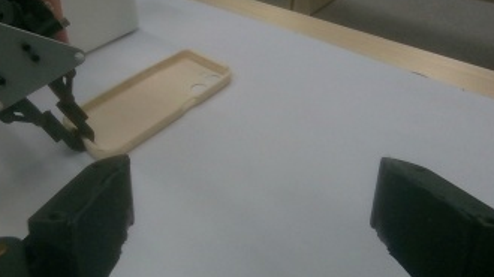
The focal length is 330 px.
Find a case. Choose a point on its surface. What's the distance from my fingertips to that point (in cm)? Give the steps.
Where the fingertips would meet: pixel (248, 170), depth ≈ 11.2 cm
Case: pixel (153, 99), depth ≈ 33.7 cm
Forward = object depth − fingertip depth = 33.7 − 11.2 = 22.5 cm
Right of the fingertips ≈ -8.1 cm
Down from the fingertips ≈ -6.0 cm
Total distance = √(forward² + right² + down²) = √(22.5² + (-8.1)² + (-6.0)²) = 24.7 cm
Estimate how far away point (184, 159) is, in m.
0.280
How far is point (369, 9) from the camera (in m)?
2.029
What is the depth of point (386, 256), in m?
0.213
